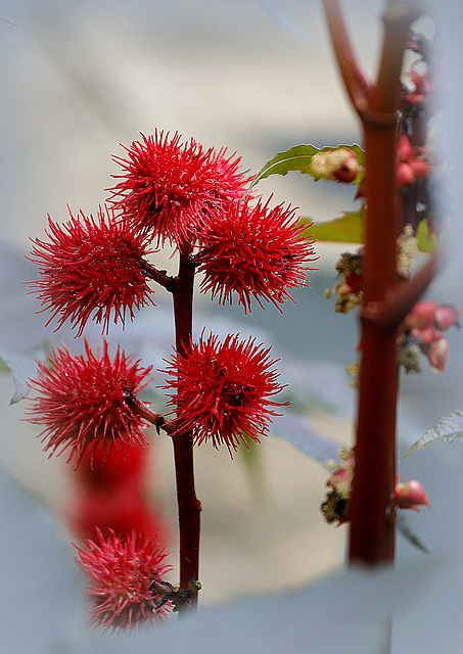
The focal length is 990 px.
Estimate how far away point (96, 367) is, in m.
0.238
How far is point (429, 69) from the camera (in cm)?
22.8
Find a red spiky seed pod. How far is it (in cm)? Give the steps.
Pixel: (174, 185)
Endpoints: (111, 191), (246, 179)
Apparent size = sqrt((246 - 111)^2 + (191 - 179)^2) = 136 px
Real size: about 3.1 cm
Distance = focal length * real size / apparent size = 990 * 3.1 / 136 = 22.6 cm
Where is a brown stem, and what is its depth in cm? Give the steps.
Pixel: (185, 439)
Endpoints: (185, 246), (188, 605)
Apparent size = sqrt((188 - 185)^2 + (605 - 246)^2) = 359 px
Real size: about 8.9 cm
Distance = focal length * real size / apparent size = 990 * 8.9 / 359 = 24.5 cm
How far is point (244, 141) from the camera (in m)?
0.272
